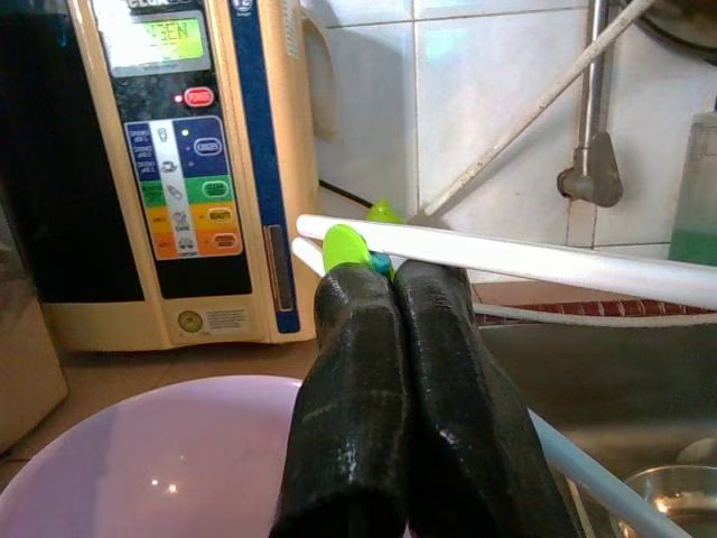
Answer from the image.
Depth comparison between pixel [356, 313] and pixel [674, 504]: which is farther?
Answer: It would be pixel [674, 504].
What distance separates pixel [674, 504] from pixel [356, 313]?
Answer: 38.6 cm or so.
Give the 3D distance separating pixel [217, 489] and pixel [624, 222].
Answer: Somewhere around 47.3 cm.
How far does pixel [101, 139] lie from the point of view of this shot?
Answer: Approximately 30.9 cm.
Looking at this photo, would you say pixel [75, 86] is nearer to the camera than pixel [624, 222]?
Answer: yes
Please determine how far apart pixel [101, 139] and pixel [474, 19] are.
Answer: Just about 34.9 cm.
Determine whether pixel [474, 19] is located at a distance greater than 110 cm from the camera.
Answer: no
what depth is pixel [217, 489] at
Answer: Approximately 22.3 cm.
